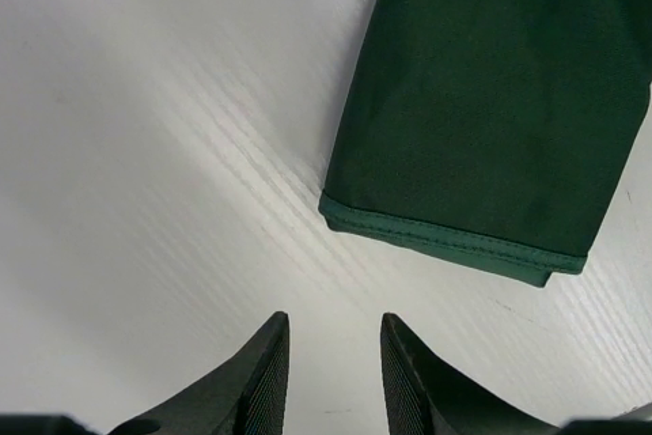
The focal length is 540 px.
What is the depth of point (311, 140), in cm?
19.1
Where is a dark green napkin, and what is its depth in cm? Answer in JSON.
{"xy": [516, 45], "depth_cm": 15.9}
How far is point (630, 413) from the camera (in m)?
0.273
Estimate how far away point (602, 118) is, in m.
0.171
